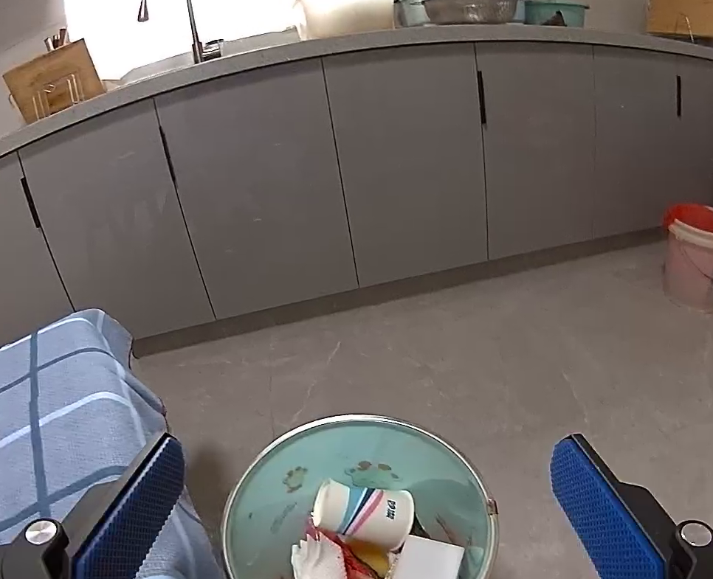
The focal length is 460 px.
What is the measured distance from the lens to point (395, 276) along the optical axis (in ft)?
4.337

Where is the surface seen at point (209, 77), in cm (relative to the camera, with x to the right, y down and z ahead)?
(-35.3, -51.1, 97.2)

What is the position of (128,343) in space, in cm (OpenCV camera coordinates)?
(-33.4, 7.5, 60.3)

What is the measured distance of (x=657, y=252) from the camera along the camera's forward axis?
139.9 cm

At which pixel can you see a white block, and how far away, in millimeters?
[428,565], 346 millimeters

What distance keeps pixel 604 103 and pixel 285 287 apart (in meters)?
1.126

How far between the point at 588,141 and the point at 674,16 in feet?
3.158

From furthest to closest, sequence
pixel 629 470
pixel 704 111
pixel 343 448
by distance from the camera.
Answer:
pixel 704 111, pixel 629 470, pixel 343 448

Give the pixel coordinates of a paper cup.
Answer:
(365,510)

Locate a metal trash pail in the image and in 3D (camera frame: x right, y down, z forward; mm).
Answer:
[247,491], at (-96, 175, 362)

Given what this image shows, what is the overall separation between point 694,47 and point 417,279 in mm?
1328

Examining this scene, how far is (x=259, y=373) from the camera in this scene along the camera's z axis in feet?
3.834

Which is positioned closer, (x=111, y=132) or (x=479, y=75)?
(x=111, y=132)

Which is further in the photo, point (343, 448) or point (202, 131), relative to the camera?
point (202, 131)

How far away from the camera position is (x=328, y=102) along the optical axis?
1.065 metres

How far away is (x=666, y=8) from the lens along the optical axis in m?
1.356

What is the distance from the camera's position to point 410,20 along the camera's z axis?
115.5 centimetres

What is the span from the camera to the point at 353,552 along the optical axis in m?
0.413

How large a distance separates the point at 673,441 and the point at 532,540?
38.8cm

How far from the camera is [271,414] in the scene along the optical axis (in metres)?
1.028
